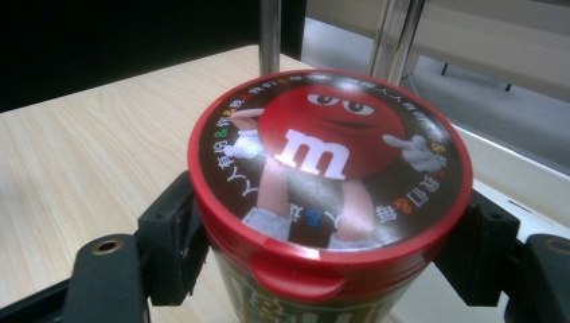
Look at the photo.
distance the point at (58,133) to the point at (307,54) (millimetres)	2284
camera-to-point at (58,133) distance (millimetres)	376
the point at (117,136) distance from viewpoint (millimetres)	379
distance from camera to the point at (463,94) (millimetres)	2048
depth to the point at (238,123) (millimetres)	75
